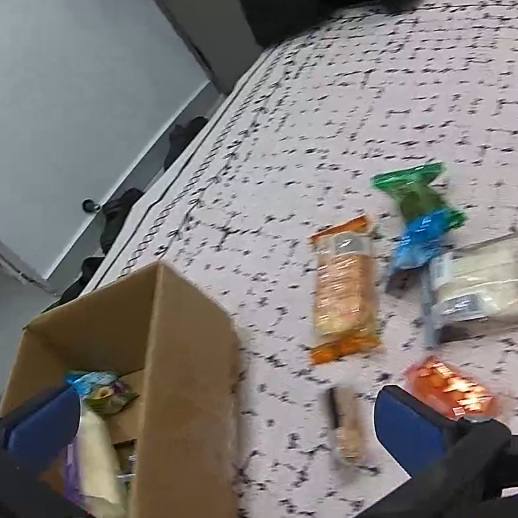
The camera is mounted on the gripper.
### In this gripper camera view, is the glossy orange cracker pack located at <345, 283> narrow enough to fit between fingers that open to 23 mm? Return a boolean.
false

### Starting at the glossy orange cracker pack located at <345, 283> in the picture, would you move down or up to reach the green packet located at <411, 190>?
up

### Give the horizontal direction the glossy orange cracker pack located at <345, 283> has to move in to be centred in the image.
left

